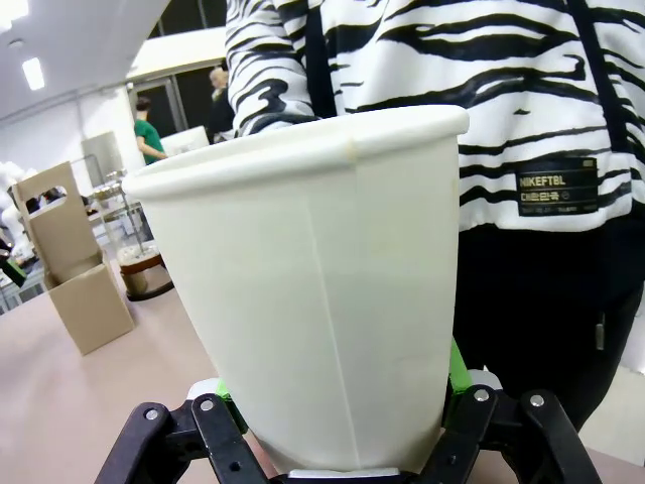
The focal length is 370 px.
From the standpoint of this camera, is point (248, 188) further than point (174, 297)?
No

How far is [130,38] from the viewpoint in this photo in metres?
3.447

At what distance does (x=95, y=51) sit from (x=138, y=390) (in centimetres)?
477.1

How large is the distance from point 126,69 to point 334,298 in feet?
19.504

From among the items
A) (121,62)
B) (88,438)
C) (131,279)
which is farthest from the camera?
(121,62)

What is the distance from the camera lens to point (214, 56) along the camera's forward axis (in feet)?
17.728

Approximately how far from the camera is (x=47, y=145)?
14.743ft

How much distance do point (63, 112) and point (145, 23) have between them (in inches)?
100.99

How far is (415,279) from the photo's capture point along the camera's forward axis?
0.077 metres

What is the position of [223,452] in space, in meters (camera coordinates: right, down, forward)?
(-0.026, 0.052, 0.082)

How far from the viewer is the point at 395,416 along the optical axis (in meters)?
0.092

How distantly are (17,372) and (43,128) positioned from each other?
608.1 centimetres

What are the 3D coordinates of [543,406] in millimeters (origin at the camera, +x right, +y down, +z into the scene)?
(64, 46, 86)

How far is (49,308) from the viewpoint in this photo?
21.72 inches

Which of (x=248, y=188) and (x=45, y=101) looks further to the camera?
(x=45, y=101)

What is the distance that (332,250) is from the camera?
0.225 ft

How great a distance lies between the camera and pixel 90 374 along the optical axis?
12.74 inches

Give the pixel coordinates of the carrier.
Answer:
(76, 267)
